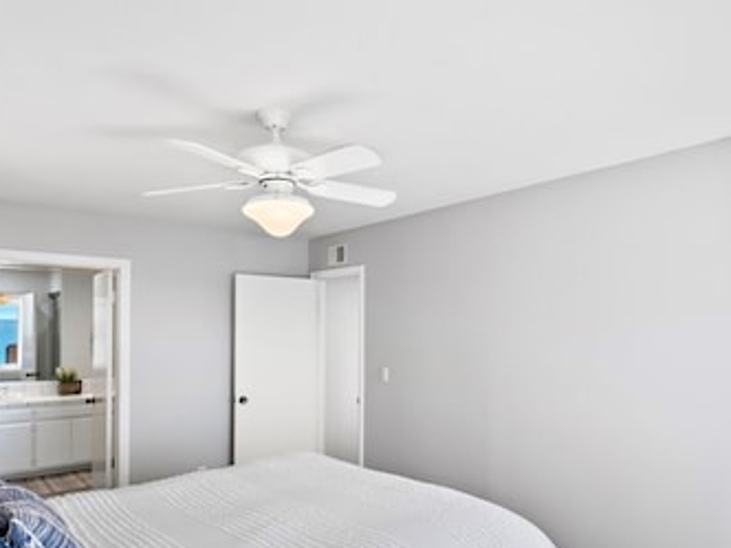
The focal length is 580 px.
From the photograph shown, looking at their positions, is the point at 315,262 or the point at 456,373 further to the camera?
the point at 315,262

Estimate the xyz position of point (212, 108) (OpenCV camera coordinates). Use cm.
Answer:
(-57, -63, 243)

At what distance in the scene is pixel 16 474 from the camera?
5.79 metres

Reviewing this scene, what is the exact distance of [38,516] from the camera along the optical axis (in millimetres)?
1757

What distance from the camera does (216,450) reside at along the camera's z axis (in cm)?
495

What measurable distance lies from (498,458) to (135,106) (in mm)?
2727

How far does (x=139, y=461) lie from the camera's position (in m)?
4.58

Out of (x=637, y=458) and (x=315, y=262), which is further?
(x=315, y=262)

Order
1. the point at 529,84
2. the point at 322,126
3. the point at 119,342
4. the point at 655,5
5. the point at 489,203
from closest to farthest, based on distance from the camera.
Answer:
the point at 655,5
the point at 529,84
the point at 322,126
the point at 489,203
the point at 119,342

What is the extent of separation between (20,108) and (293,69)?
1.22 m

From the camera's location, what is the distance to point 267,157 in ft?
8.09

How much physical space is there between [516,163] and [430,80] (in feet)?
3.61

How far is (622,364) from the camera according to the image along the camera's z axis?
288 centimetres

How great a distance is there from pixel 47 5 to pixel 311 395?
398 cm

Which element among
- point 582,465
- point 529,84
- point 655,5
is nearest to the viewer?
point 655,5

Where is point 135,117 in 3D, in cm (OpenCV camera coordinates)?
(-91, -62, 261)

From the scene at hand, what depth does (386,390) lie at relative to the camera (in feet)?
14.9

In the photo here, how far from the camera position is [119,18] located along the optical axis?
1.83 m

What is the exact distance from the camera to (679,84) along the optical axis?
202 centimetres

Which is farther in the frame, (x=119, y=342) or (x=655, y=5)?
(x=119, y=342)

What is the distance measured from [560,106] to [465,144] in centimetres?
59

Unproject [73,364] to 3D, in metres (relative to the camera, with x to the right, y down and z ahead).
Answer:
(-2.99, 0.99, 6.54)

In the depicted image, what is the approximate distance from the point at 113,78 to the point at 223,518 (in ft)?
5.49
